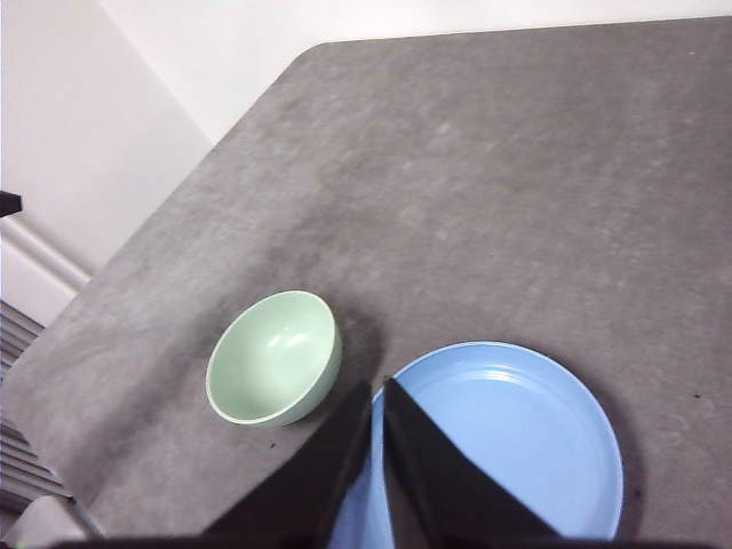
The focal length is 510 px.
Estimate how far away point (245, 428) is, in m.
0.503
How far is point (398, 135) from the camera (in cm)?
69.0
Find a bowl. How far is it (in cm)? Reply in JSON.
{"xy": [276, 360], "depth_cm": 53.1}
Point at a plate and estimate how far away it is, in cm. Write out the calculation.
Position in the image: (522, 418)
Edges: (439, 349), (621, 500)
Size in the image = sqrt((621 - 439)**2 + (500 - 349)**2) = 236 px
Real size ~ 16.8 cm
Distance from the camera = focal length * real size / size in the image = 510 * 16.8 / 236 = 36.3 cm
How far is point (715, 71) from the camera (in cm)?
52.8
